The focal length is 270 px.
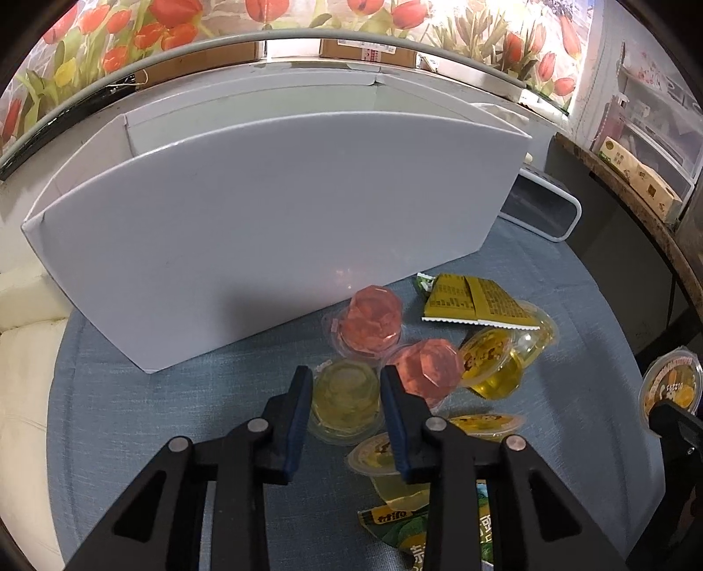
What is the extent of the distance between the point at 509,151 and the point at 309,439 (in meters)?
0.21

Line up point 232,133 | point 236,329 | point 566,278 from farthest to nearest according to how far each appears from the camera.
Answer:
1. point 566,278
2. point 236,329
3. point 232,133

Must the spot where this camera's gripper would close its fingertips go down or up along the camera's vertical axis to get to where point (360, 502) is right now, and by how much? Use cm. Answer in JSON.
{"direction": "down", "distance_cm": 6.3}

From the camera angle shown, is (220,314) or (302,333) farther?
(302,333)

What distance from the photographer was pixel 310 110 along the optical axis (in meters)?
0.24

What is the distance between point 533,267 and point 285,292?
24.0cm

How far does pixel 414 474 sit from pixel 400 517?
58mm

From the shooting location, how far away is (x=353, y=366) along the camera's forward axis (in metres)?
0.12

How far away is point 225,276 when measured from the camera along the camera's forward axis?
4.36 inches

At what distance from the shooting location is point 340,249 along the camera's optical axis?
136 millimetres

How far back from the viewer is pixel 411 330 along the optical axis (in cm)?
17.1

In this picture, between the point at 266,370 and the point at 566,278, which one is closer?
the point at 266,370

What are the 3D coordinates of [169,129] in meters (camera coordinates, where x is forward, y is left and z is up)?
(0.177, 0.171, 0.167)

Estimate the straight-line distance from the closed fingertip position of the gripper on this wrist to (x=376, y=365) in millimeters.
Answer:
26

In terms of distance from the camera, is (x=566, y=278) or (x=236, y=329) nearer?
(x=236, y=329)

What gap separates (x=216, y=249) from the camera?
0.321ft

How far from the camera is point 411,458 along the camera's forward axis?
2.69 inches

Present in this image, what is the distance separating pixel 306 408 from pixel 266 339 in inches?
2.80

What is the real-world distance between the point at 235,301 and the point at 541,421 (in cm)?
20.4

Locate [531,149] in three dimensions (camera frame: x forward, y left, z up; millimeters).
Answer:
(452, -439, 366)

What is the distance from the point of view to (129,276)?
0.269 ft

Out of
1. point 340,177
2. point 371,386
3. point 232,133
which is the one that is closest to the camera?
point 232,133

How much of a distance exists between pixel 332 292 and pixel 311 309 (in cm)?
1.8

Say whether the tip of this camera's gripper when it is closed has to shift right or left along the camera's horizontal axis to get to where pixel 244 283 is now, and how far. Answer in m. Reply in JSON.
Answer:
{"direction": "left", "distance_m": 0.048}

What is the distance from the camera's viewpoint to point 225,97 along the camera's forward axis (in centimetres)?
18.3

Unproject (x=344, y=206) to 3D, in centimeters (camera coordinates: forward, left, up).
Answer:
(11.5, 0.1, 4.3)

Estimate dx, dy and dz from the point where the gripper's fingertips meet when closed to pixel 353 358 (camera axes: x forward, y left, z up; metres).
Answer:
(0.025, -0.004, 0.003)
